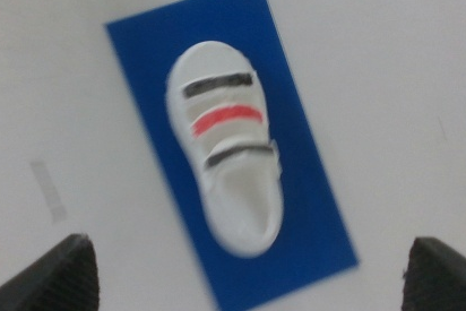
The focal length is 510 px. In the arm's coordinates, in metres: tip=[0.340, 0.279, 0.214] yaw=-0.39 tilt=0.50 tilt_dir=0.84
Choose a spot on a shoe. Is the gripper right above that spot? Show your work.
Shoe: at (231, 140)
Where the gripper would land: (177, 229)
Error right in the picture ≈ 0.024 m
Error up in the picture ≈ 0.049 m
Picture right, in the arm's axes = (cos(yaw), sin(yaw)) = (cos(-0.39), sin(-0.39)) = (0.925, -0.380)
Picture up, in the arm's axes = (-sin(yaw), cos(yaw)) = (0.380, 0.925)
Move = error right × picture right + error up × picture up = 0.024 × (0.925, -0.380) + 0.049 × (0.380, 0.925) = (0.041, 0.036) m
Target = tip + move = (0.340, 0.279) + (0.041, 0.036) = (0.381, 0.315) m
Distance to move = √(0.041² + 0.036²) = 0.055 m
Lined up (within 0.02 m)? 0.055 ≥ 0.02, so no
